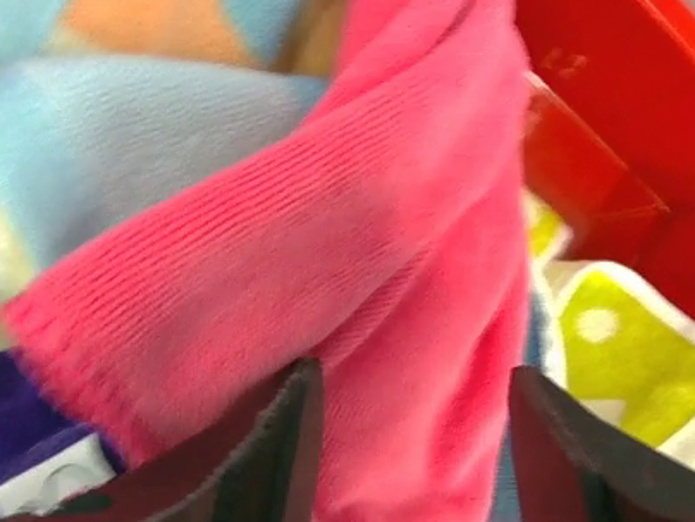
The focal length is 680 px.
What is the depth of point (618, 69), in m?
0.27
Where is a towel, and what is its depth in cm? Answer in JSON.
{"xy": [356, 243], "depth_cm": 12.5}
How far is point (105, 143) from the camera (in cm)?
12.3
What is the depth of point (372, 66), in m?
0.13
